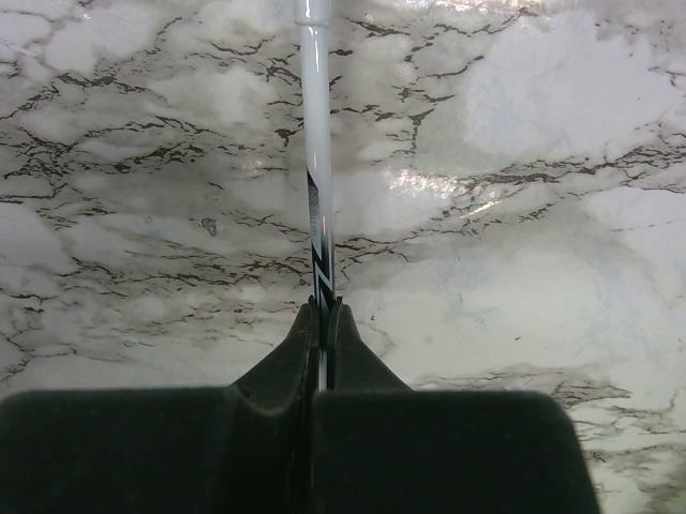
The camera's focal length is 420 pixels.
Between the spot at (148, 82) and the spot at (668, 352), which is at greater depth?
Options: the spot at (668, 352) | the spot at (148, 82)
the spot at (668, 352)
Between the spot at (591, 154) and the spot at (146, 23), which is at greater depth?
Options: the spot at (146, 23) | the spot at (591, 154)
the spot at (591, 154)
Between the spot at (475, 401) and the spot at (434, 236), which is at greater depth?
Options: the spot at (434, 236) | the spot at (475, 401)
the spot at (434, 236)
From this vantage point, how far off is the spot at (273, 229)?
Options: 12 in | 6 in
6 in
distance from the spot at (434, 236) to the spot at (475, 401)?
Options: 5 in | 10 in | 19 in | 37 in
5 in
